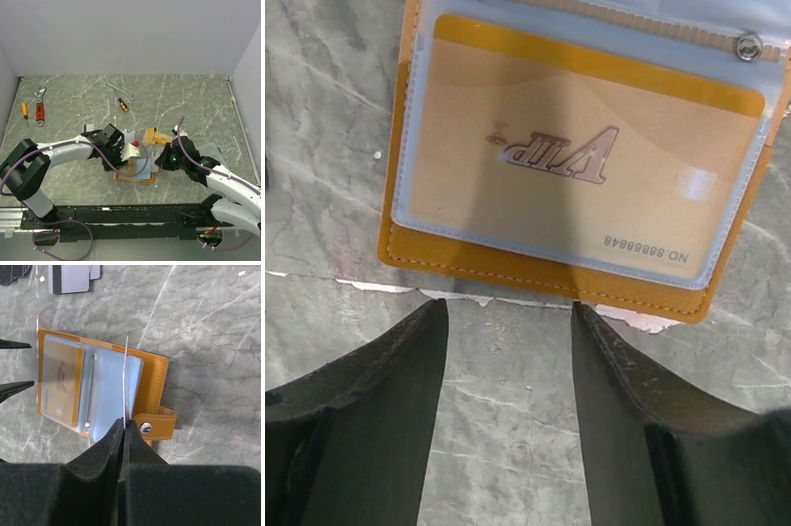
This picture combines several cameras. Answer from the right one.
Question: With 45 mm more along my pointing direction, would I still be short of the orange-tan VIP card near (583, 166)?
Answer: no

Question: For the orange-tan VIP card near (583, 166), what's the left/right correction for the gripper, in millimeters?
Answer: right 21 mm

